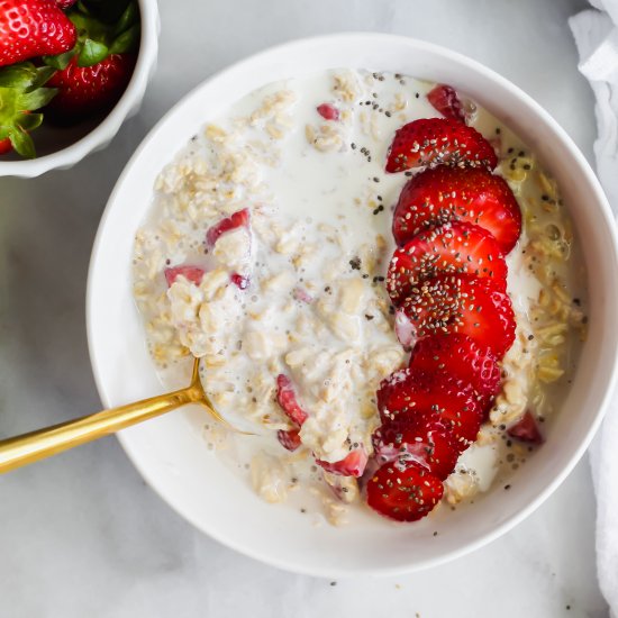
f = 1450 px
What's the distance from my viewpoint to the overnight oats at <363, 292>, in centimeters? 40.7
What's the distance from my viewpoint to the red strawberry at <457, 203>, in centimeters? 40.6
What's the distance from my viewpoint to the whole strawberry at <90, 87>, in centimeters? 41.8
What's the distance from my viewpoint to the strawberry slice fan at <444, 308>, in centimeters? 40.2
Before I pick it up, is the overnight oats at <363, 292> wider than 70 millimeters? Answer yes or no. Yes
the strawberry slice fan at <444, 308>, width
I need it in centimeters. 3.4
